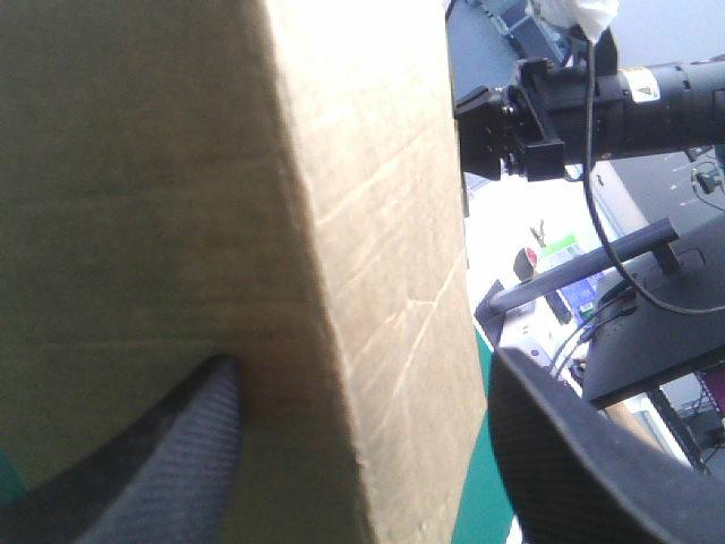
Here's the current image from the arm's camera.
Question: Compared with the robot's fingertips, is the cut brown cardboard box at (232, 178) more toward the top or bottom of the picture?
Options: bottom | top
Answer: top

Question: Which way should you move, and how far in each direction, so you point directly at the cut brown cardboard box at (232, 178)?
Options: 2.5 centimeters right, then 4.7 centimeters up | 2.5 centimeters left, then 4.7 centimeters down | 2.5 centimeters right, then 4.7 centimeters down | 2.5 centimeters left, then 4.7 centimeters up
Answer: 2.5 centimeters left, then 4.7 centimeters up

